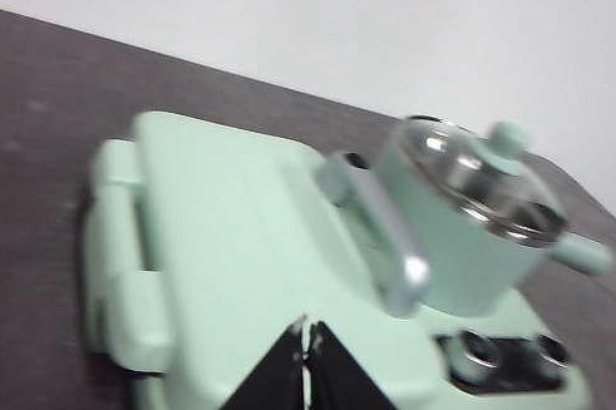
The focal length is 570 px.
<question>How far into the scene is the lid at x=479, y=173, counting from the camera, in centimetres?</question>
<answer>44</answer>
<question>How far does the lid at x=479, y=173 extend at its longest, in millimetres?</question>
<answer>147</answer>
